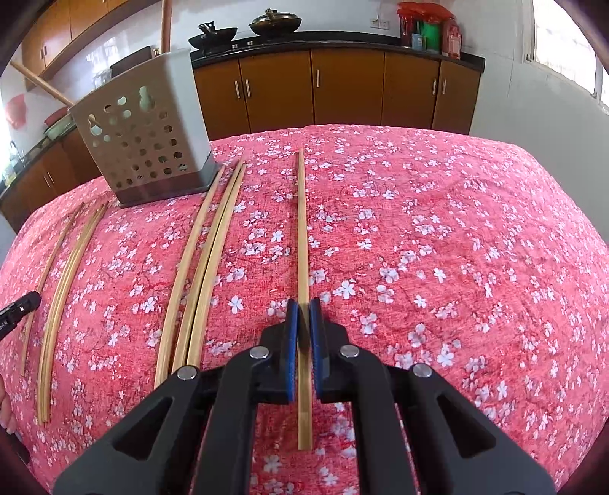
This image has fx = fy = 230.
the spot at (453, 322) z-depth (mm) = 114
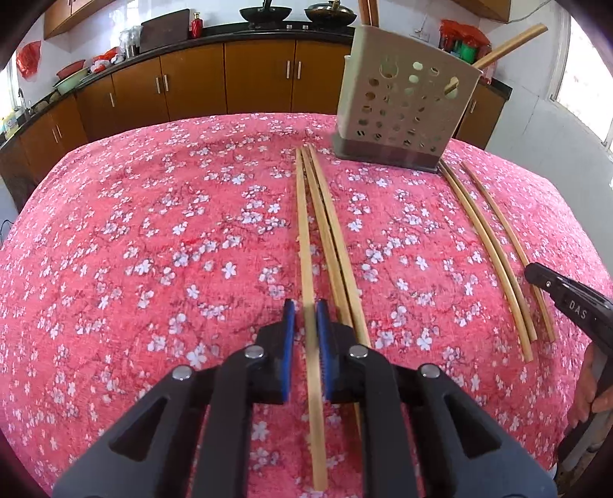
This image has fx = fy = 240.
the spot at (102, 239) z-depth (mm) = 143
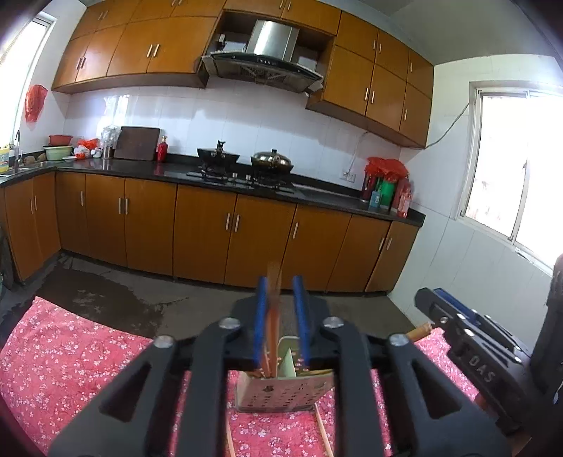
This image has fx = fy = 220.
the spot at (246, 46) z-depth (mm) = 1222
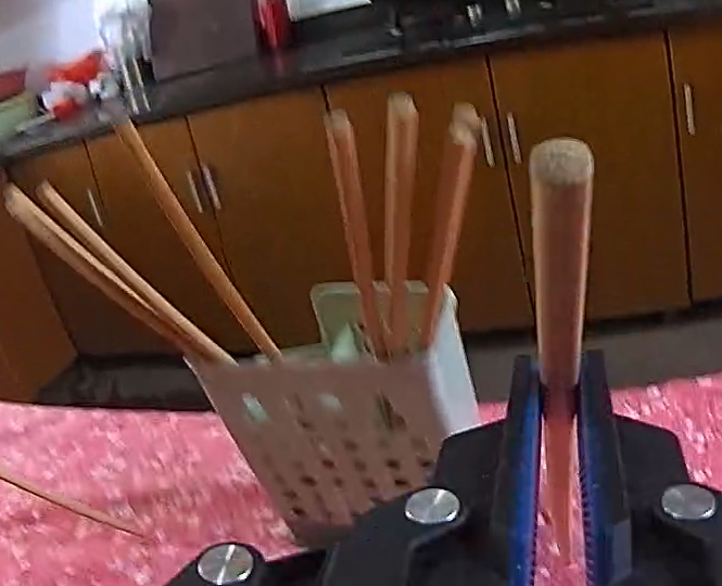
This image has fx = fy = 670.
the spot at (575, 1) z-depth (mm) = 1375
